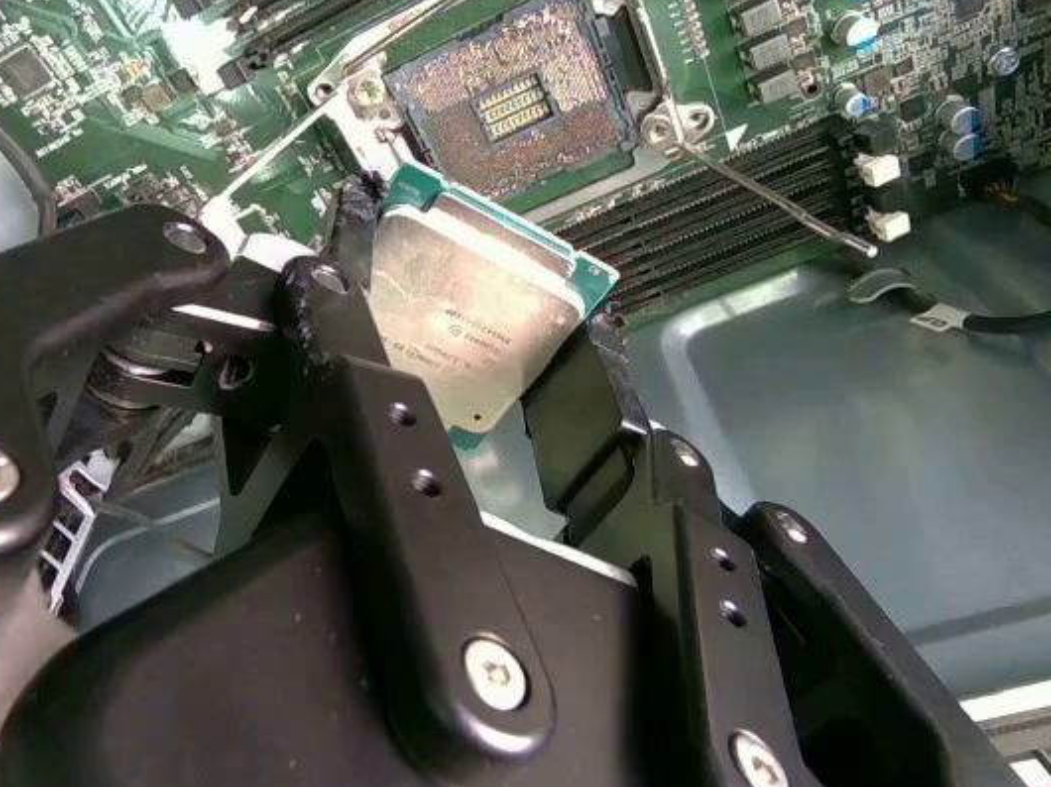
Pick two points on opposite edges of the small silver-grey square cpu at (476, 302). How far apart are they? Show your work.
Actual size ≈ 4.4 cm
Edge pixels: (377, 215), (547, 364)
Size in pixels = √((547 - 377)² + (364 - 215)²) = 226 px
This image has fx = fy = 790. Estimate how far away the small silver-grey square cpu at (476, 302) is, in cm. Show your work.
Distance = focal length · actual size / size in pixels = 790 · 4.4 / 226 = 15.4 cm
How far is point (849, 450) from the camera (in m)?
0.204
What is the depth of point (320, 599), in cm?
7.1
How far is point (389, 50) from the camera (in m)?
0.217
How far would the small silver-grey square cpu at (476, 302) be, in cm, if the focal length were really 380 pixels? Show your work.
Distance = focal length · actual size / size in pixels = 380 · 4.4 / 226 = 7.4 cm
